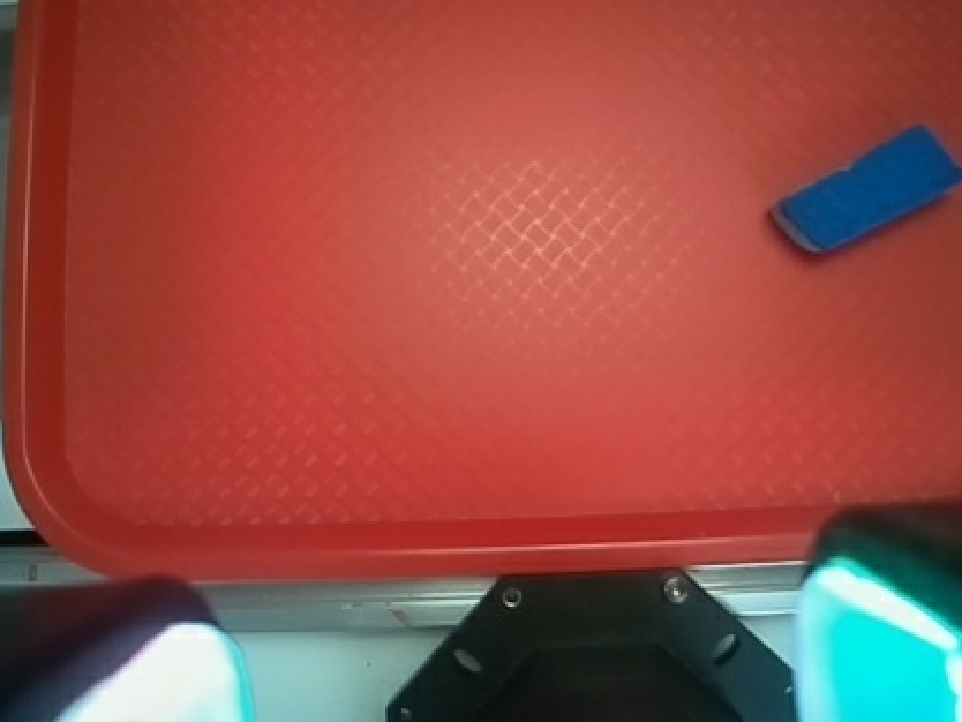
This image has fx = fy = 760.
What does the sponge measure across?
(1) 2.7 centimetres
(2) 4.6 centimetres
1
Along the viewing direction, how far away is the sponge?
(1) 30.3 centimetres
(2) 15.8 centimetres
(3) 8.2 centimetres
1
